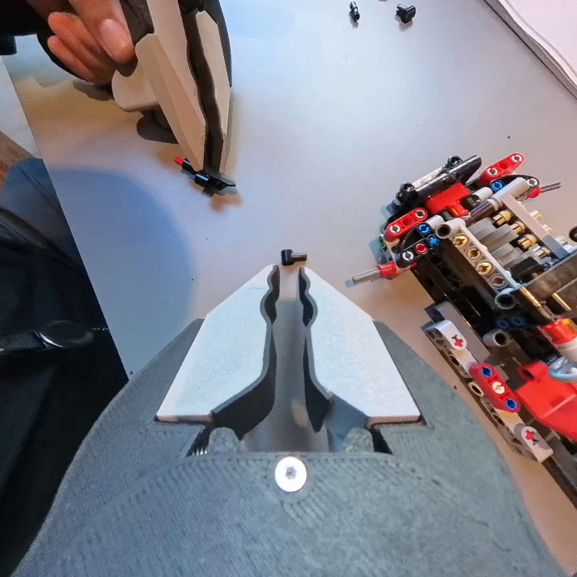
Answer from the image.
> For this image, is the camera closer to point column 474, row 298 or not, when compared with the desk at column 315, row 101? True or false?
true
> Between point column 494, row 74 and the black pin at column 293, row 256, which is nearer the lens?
the black pin at column 293, row 256
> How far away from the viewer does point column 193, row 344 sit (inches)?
3.3 inches
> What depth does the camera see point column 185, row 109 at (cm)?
15.4 centimeters
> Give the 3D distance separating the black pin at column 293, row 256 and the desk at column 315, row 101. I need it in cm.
12.8 centimeters
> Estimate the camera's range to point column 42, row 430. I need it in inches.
6.0 inches
